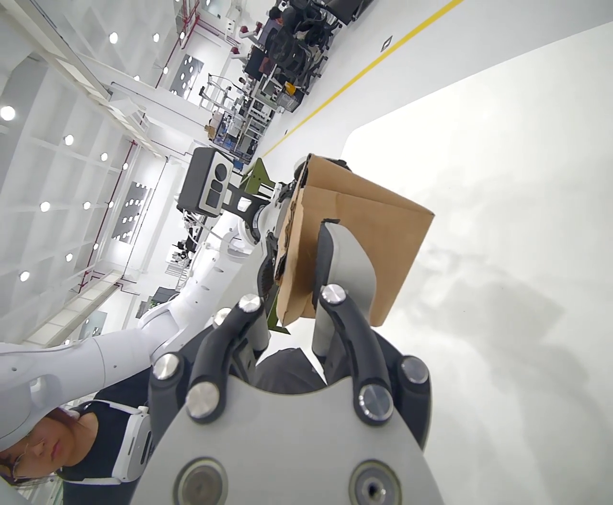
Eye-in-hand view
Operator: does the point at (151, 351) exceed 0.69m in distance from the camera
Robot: No
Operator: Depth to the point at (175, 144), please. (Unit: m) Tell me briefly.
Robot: That's 5.82m.
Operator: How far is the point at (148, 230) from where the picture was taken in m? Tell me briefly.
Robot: Somewhere near 6.20m.
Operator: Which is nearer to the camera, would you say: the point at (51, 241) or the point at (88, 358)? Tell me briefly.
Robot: Should be the point at (88, 358).
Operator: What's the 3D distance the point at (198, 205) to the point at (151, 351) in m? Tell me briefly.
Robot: Around 0.32m, point to point.
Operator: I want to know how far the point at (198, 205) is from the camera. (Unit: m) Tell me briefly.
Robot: It's roughly 0.22m from the lens.
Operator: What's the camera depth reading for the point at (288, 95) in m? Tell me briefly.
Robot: It's roughly 4.07m from the lens.
